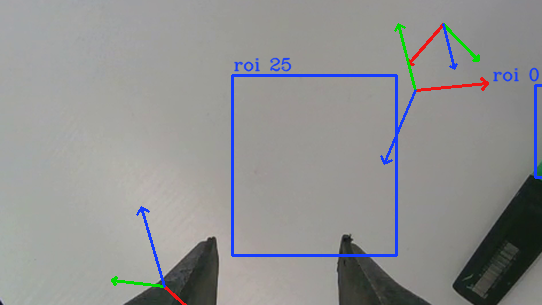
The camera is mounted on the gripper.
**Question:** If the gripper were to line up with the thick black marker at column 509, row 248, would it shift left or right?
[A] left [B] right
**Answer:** [B]

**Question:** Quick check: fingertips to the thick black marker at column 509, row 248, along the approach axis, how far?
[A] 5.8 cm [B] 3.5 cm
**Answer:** [A]

